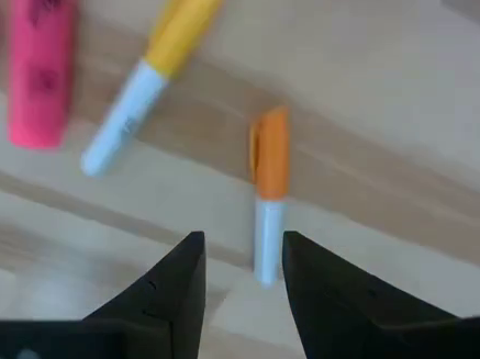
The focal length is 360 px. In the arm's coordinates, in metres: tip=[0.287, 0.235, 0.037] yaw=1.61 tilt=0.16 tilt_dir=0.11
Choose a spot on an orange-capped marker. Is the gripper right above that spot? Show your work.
Orange-capped marker: at (270, 126)
Spot straight below the gripper: (234, 176)
Offset right in the picture ≈ 0.012 m
Offset up in the picture ≈ 0.023 m
Picture right, in the arm's axes = (cos(yaw), sin(yaw)) = (cos(1.61), sin(1.61)) = (-0.039, 0.999)
Picture up, in the arm's axes = (-sin(yaw), cos(yaw)) = (-0.999, -0.039)
Move = offset right · picture right + offset up · picture up = 0.012 · (-0.039, 0.999) + 0.023 · (-0.999, -0.039) = (-0.023, 0.011) m
New position = tip + move = (0.287, 0.235) + (-0.023, 0.011) = (0.264, 0.246) m
Length of the move = √((-0.023)² + 0.011²) = 0.025 m
Lined up (within 0.02 m)? 0.025 ≥ 0.02, so no
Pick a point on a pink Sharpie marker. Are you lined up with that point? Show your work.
Pink Sharpie marker: at (44, 4)
Spot straight below the gripper: (234, 176)
Offset right in the picture ≈ -0.061 m
Offset up in the picture ≈ 0.063 m
Picture right, in the arm's axes = (cos(yaw), sin(yaw)) = (cos(1.61), sin(1.61)) = (-0.039, 0.999)
Picture up, in the arm's axes = (-sin(yaw), cos(yaw)) = (-0.999, -0.039)
Move = offset right · picture right + offset up · picture up = -0.061 · (-0.039, 0.999) + 0.063 · (-0.999, -0.039) = (-0.061, -0.063) m
New position = tip + move = (0.287, 0.235) + (-0.061, -0.063) = (0.226, 0.172) m
Length of the move = √((-0.061)² + (-0.063)²) = 0.088 m
Lined up (within 0.02 m)? 0.088 ≥ 0.02, so no
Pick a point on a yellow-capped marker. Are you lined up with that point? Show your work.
Yellow-capped marker: at (194, 2)
Spot straight below the gripper: (234, 176)
Offset right in the picture ≈ -0.016 m
Offset up in the picture ≈ 0.064 m
Picture right, in the arm's axes = (cos(yaw), sin(yaw)) = (cos(1.61), sin(1.61)) = (-0.039, 0.999)
Picture up, in the arm's axes = (-sin(yaw), cos(yaw)) = (-0.999, -0.039)
Move = offset right · picture right + offset up · picture up = -0.016 · (-0.039, 0.999) + 0.064 · (-0.999, -0.039) = (-0.063, -0.018) m
New position = tip + move = (0.287, 0.235) + (-0.063, -0.018) = (0.224, 0.217) m
Length of the move = √((-0.063)² + (-0.018)²) = 0.066 m
Lined up (within 0.02 m)? 0.066 ≥ 0.02, so no
